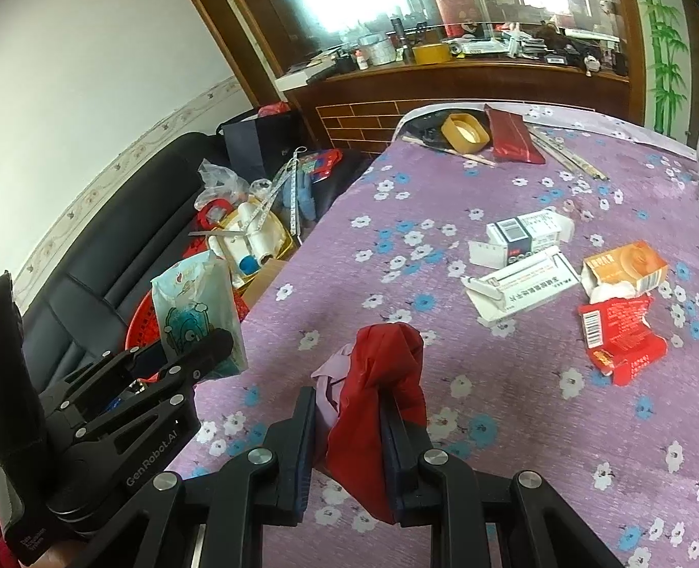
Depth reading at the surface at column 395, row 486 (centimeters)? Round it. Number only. 7
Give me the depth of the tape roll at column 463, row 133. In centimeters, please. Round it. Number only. 44
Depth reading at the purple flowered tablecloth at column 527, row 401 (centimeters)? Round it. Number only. 21
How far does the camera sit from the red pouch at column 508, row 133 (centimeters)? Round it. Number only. 43
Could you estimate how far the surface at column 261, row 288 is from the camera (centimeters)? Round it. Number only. 63
